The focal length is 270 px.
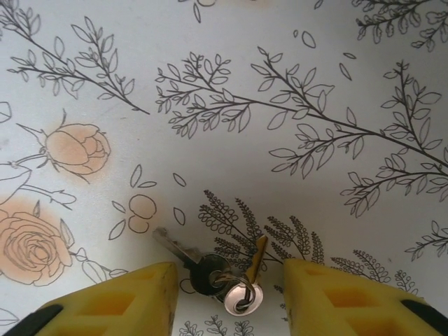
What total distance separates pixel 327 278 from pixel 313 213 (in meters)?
0.02

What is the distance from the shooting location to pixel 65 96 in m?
0.08

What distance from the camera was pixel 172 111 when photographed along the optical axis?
3.15 inches

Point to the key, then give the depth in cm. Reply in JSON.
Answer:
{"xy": [183, 254], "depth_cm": 8.9}

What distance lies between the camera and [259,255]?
0.09m

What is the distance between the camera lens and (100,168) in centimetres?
8.3

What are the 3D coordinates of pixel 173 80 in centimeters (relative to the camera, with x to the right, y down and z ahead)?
(-1.5, -2.5, 7.8)

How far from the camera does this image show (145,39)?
7.5 cm

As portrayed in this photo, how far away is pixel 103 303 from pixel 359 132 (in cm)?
8.6

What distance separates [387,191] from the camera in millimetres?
87

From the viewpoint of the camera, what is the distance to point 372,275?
0.09m

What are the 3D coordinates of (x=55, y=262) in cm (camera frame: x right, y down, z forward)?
(-5.7, 3.2, 9.0)

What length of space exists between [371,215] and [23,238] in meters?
0.11

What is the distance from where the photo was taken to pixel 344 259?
0.09 m

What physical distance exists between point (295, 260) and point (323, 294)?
2.0cm
